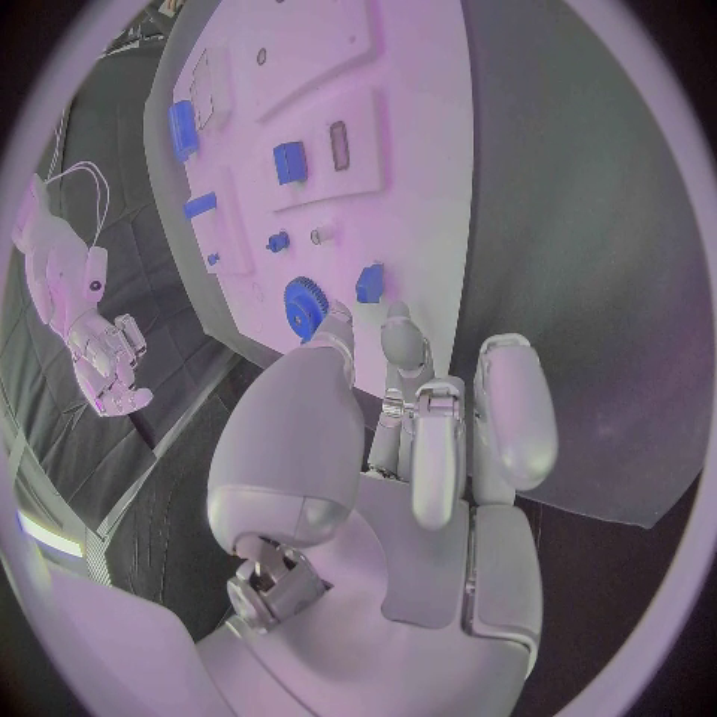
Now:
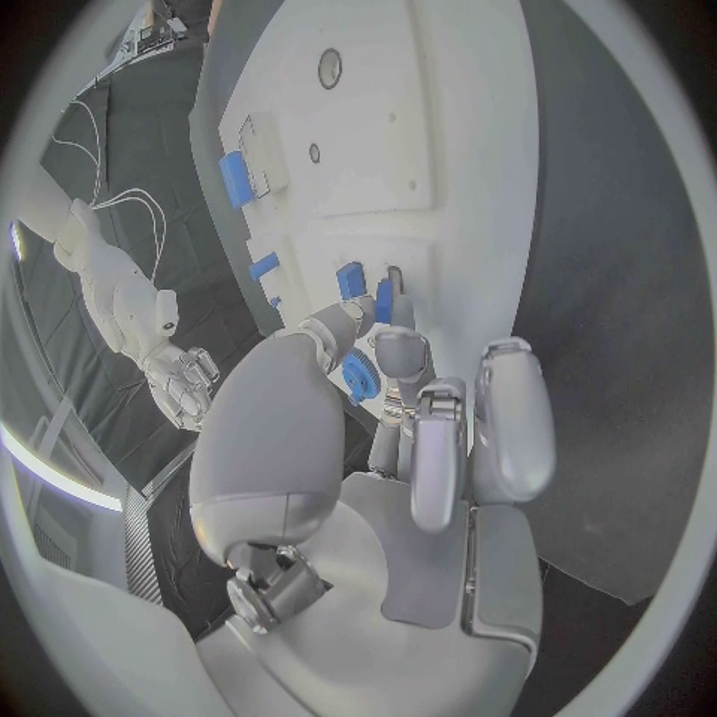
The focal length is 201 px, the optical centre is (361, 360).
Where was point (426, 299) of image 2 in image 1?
[373, 145]
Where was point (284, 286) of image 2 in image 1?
[222, 233]
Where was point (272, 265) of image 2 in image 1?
[208, 206]
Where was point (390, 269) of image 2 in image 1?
[332, 130]
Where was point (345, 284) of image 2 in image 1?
[283, 160]
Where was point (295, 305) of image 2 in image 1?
[234, 260]
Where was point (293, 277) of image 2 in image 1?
[231, 215]
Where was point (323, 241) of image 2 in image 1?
[263, 149]
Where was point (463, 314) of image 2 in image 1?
[417, 154]
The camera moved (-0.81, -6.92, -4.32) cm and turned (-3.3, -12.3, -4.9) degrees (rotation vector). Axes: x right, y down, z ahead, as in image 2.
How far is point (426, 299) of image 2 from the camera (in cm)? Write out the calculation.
In image 1: (373, 145)
Lens distortion: too large to triangulate
Depth ≈ 12.3 cm
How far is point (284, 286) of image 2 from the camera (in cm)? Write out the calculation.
In image 1: (222, 233)
Lens distortion: too large to triangulate
Depth ≈ 27.3 cm
